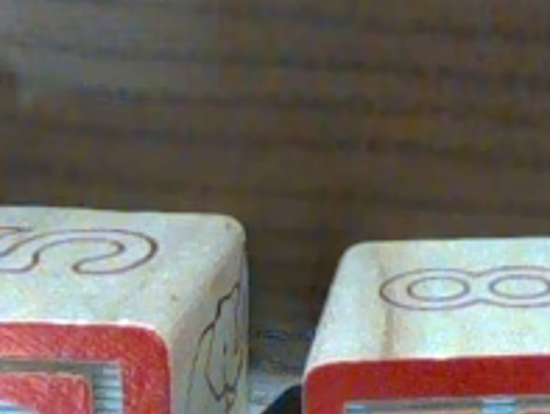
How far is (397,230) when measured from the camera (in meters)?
0.103

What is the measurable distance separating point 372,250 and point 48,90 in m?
0.039

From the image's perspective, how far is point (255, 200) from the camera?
10.5cm

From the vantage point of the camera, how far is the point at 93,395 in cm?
8.0

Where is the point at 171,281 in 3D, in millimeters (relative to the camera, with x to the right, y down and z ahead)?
(-9, 7, 87)

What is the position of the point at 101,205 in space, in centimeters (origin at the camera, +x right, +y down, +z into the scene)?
(-1.8, 0.0, 10.8)

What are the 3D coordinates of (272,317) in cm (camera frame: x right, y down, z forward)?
(0.0, 1.3, 10.9)

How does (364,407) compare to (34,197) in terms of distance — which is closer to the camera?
(364,407)

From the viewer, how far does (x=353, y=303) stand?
86 millimetres

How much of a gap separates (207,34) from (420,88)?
24 mm

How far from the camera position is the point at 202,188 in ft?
0.347

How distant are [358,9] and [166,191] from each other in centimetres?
3.0

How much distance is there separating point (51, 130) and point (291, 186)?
27 millimetres

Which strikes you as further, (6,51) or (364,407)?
(6,51)

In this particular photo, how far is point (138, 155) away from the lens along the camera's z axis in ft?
0.348

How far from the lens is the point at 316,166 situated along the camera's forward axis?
103 millimetres

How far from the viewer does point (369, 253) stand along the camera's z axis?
98 mm

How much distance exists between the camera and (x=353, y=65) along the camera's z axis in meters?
0.099

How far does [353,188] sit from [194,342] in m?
0.027
